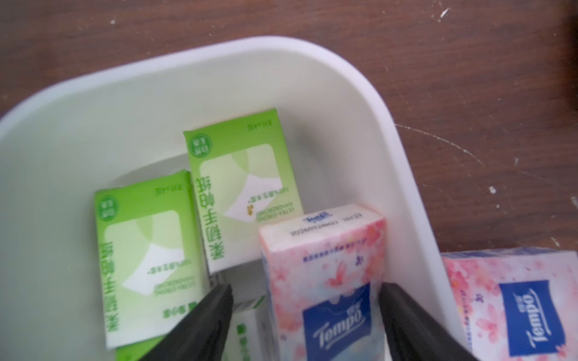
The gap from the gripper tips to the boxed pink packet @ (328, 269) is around 0.9 inches.
